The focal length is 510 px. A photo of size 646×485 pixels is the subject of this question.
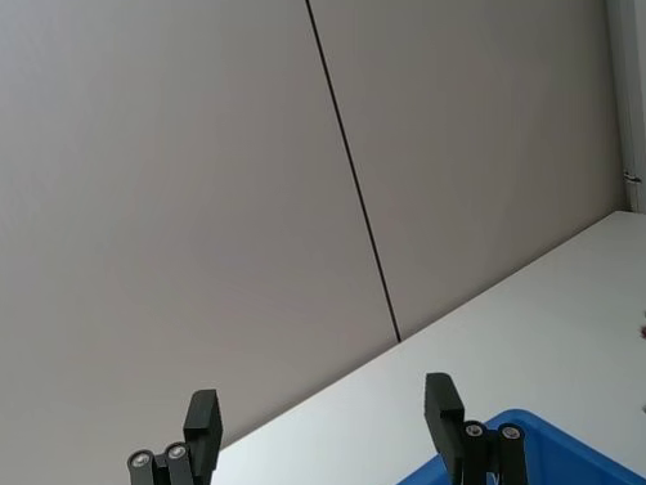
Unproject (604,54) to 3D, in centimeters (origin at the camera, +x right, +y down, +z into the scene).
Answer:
(38.5, -25.8, 69.5)

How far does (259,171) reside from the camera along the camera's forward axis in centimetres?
49.5

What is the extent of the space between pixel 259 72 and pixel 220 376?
30.2cm

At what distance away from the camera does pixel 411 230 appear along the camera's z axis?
0.598m

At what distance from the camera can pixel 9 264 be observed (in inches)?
15.84

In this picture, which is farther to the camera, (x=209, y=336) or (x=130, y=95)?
(x=209, y=336)

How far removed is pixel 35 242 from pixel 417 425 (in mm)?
375

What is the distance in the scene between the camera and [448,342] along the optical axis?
1.921 feet

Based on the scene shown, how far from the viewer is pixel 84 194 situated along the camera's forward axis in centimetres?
42.2

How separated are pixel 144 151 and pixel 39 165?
85mm

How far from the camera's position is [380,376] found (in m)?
0.561

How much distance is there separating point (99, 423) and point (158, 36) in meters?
0.352

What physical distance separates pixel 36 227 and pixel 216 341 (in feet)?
0.644

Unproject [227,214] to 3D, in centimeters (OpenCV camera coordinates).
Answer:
(-9.3, -2.7, 48.7)

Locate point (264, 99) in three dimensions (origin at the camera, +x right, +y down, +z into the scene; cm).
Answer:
(-5.7, -13.8, 48.6)

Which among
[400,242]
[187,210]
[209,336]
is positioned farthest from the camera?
[400,242]

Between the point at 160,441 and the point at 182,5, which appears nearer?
the point at 182,5

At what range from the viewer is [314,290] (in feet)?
1.796

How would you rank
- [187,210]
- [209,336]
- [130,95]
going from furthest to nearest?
[209,336], [187,210], [130,95]

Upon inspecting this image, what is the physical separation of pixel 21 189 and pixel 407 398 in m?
0.403

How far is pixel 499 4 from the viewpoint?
0.597m

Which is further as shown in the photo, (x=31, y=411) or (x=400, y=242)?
(x=400, y=242)

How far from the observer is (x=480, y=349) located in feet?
1.841
